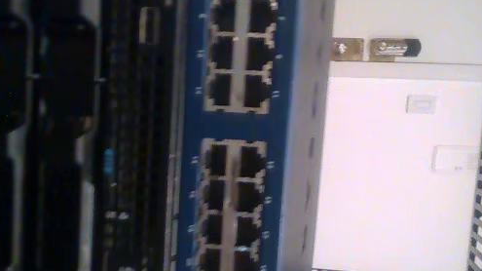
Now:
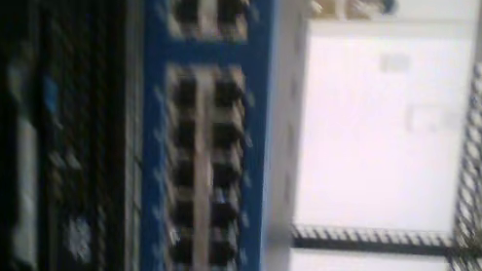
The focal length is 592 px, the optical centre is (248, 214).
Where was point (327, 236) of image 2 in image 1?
out of view
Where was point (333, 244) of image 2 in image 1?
out of view
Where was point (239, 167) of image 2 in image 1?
[258, 221]
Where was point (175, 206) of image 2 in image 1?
[205, 253]
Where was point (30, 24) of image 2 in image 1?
[92, 106]
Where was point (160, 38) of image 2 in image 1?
[196, 116]
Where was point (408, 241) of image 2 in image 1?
out of view
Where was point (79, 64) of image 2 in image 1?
[130, 138]
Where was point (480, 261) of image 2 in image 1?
out of view
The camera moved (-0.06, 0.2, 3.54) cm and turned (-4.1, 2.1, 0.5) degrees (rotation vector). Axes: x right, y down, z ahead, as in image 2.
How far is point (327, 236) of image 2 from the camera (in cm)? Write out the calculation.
Same point in image 1: out of view, so can't triangulate
Estimated depth ≈ 90.7 cm
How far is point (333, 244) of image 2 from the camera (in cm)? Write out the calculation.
Same point in image 1: out of view, so can't triangulate
Estimated depth ≈ 90.0 cm
